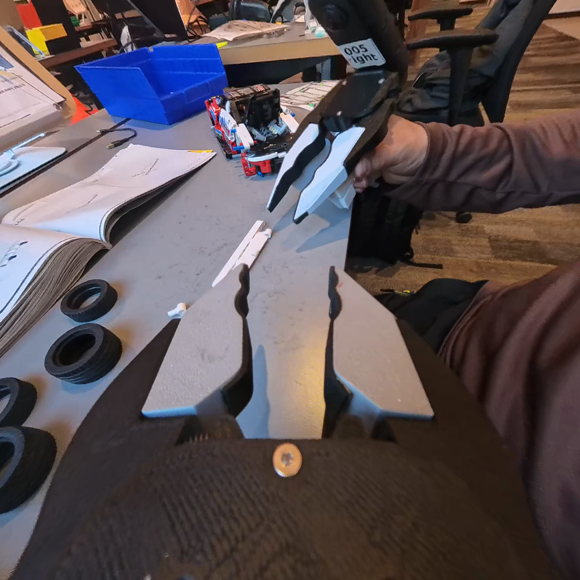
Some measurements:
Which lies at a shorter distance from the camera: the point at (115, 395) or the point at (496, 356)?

The point at (115, 395) sits closer.

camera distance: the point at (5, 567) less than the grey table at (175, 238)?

Yep

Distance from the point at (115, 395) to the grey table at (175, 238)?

It's about 259 millimetres.

